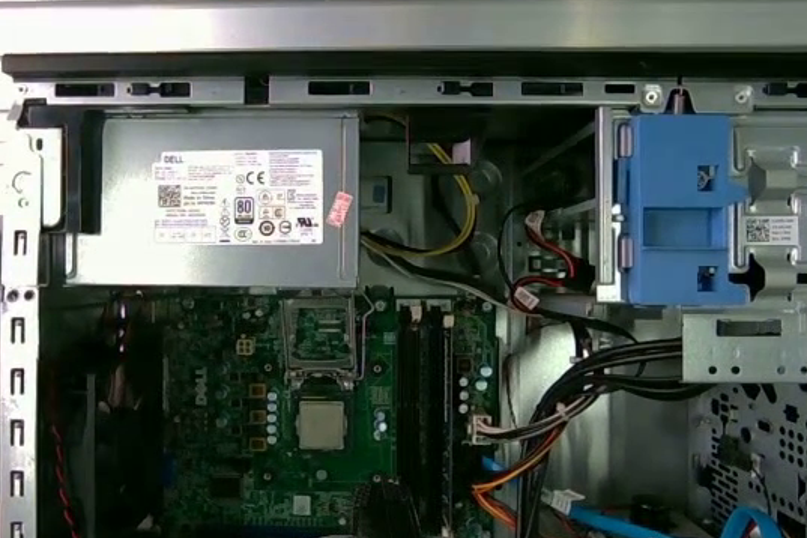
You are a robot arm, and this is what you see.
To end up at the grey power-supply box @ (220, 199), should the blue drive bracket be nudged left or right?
left
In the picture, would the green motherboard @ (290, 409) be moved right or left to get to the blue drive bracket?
right
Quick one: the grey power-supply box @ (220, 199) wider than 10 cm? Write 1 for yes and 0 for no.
0
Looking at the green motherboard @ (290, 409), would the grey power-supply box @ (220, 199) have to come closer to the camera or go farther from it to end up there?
farther
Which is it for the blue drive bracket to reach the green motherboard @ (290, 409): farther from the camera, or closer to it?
farther
